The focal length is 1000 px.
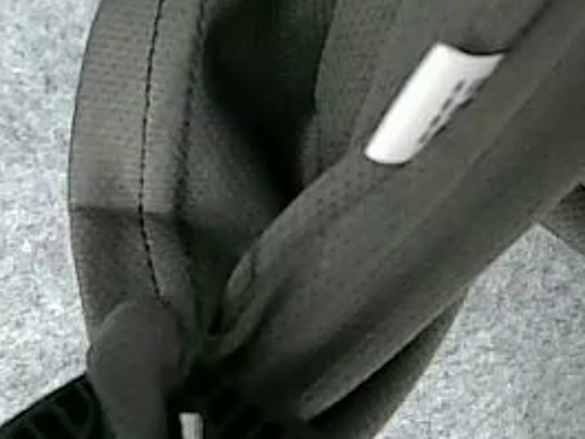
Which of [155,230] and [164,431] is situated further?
[155,230]

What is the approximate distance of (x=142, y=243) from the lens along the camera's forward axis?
0.156 metres

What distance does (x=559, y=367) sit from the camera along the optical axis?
224 mm

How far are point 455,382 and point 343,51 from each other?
99 mm

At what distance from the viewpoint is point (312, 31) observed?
6.03 inches

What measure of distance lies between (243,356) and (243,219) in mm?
27

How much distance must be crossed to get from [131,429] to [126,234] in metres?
0.047

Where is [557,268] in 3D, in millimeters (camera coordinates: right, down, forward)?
(53, 10, 209)

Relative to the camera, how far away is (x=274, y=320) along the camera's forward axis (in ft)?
0.442

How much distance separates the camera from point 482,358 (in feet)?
0.718

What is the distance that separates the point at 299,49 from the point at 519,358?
9.9 centimetres

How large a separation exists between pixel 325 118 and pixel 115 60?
0.109 ft

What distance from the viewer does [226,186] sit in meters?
0.154

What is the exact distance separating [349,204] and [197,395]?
0.031 metres

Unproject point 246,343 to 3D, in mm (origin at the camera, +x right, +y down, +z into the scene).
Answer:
(-6, 17, 137)

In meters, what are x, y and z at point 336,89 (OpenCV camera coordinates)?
(0.006, -0.019, 0.150)

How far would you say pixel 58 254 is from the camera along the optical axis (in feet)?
0.613

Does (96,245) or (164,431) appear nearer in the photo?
(164,431)

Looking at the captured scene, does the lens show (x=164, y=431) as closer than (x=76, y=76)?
Yes

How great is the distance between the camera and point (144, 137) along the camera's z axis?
0.496 ft

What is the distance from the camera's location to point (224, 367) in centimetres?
13.5
